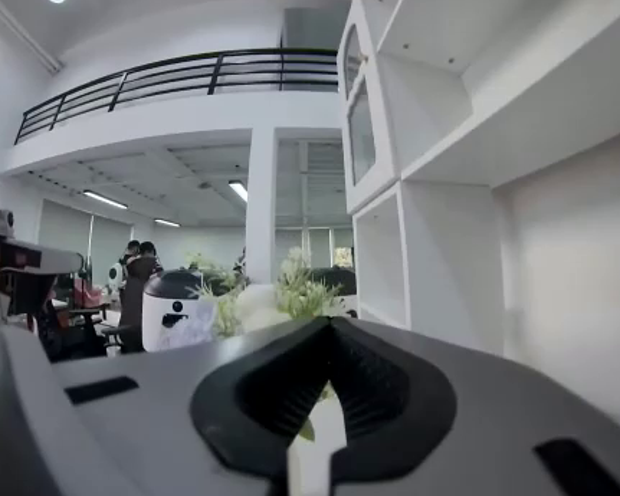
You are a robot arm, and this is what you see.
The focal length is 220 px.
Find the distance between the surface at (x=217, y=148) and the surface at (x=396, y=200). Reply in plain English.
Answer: Estimated: 290.3 centimetres.
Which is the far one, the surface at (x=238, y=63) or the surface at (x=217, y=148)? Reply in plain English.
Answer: It's the surface at (x=217, y=148).
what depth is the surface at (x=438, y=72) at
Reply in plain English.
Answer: The depth is 37.2 centimetres.
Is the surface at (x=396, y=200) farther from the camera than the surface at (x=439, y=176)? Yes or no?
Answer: Yes.
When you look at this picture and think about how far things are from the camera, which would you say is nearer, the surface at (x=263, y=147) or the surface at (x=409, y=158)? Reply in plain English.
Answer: Should be the surface at (x=409, y=158).
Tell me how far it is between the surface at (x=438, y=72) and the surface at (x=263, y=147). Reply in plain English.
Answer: That's roughly 170.7 centimetres.
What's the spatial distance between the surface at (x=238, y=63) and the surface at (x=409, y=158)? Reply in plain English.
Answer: I'd say 278.3 centimetres.
